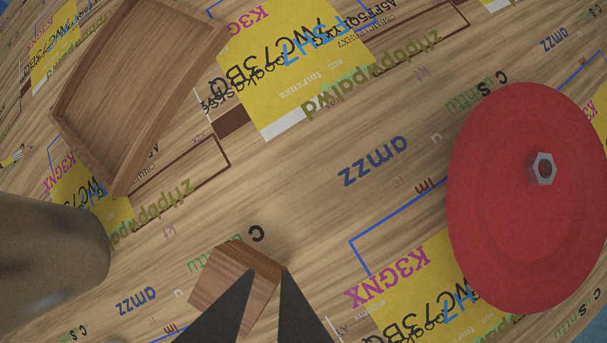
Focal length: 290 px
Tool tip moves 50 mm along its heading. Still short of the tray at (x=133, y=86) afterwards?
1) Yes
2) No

1

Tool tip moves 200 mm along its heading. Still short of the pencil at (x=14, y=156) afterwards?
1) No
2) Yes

1

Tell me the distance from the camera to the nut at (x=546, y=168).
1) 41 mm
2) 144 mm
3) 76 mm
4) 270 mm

2

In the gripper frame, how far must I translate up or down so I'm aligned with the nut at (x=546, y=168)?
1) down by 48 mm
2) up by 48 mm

2

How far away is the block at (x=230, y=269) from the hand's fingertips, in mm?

19 mm

